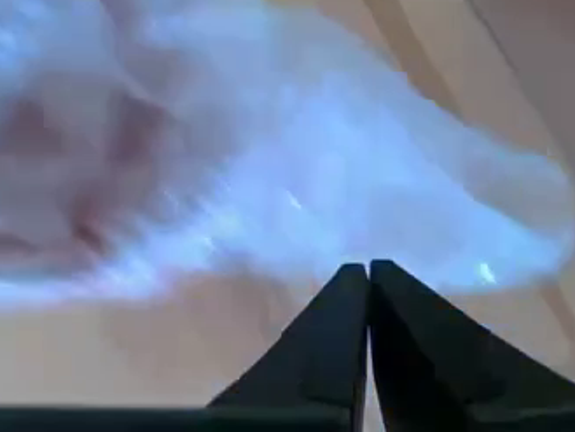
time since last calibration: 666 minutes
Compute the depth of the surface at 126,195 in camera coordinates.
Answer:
Somewhere near 222 millimetres.
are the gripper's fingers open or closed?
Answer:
closed, or very nearly
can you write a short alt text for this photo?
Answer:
a shiny, pale bluish-white object lies on a light tan surface in front of a black gripper.
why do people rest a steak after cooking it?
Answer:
resting helps the meat hold on to its juices when you cut it.
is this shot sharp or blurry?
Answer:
pretty blurry
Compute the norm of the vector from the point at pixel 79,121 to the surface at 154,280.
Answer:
Close to 68 millimetres.
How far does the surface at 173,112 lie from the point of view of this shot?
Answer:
228 millimetres, roughly.
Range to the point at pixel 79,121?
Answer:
Somewhere near 222 millimetres.
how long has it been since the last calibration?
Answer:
it's been 666 minutes since the last calibration.
